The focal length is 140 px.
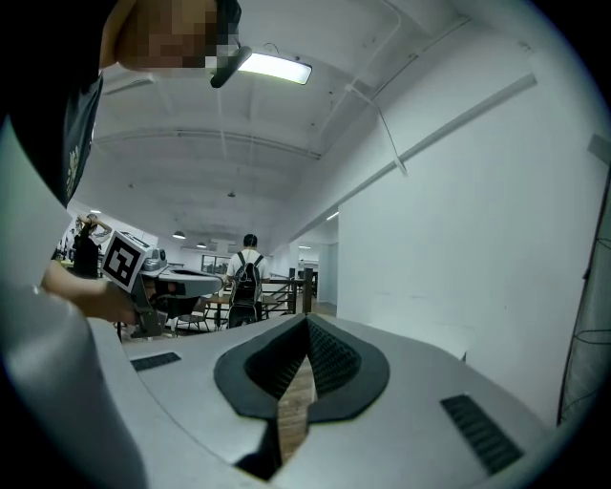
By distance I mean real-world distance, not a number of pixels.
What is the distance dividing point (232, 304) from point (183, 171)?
4229 millimetres

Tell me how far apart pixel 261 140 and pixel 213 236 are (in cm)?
494.7

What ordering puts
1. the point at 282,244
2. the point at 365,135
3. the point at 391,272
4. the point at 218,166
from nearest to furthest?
the point at 391,272 → the point at 365,135 → the point at 218,166 → the point at 282,244

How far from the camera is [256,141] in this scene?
2276mm

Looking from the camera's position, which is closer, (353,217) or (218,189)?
(353,217)

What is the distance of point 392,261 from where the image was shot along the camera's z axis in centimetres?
108.5

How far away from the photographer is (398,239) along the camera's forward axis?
105.7 centimetres

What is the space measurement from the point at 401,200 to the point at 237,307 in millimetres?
1941

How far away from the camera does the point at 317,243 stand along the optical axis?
5527 mm

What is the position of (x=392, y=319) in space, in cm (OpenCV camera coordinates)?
(68.0, 62.4, 96.7)

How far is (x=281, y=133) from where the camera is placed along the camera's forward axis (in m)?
2.218

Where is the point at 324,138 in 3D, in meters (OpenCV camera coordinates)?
(0.300, -1.852, 2.279)

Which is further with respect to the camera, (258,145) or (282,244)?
(282,244)

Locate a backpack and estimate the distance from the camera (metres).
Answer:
(247, 278), 1.508 metres

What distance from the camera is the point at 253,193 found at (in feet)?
14.594

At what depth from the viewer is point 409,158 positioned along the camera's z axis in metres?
0.978

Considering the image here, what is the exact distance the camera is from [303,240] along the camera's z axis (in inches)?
210.17

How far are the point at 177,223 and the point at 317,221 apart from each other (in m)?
6.540
